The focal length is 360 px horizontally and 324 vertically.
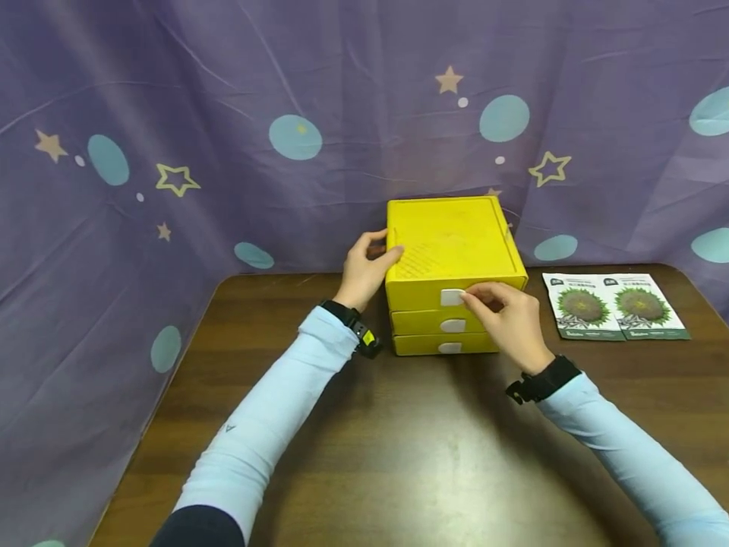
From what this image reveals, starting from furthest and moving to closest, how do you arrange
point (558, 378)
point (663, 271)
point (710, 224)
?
point (663, 271) → point (710, 224) → point (558, 378)

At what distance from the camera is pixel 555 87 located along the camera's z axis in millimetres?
440

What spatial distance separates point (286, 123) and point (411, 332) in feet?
1.266

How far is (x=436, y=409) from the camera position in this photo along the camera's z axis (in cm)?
55.7

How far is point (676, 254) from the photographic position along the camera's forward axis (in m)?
0.666

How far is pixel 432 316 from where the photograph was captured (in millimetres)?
535

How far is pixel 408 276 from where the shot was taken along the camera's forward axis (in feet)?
1.559

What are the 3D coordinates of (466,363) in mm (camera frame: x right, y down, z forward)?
(176, 174, 601)

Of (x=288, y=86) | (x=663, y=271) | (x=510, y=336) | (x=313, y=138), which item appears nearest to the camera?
(x=510, y=336)

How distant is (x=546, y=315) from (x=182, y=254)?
0.688m

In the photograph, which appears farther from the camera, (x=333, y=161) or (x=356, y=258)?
(x=333, y=161)

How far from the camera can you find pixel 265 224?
0.706 metres

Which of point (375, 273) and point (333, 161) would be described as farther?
point (333, 161)

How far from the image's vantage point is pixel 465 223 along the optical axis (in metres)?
0.535

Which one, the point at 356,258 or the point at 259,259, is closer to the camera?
the point at 356,258

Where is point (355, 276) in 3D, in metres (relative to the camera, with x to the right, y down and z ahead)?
(-0.010, 0.005, 0.471)

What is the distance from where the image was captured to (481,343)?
55.0cm

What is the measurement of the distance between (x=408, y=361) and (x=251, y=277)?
412mm

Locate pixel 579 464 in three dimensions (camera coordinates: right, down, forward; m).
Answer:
(0.299, 0.297, 0.467)

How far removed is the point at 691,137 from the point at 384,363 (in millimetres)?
629

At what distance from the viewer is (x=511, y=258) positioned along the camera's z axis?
472mm

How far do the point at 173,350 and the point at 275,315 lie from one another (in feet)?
0.588

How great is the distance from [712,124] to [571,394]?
0.497 m
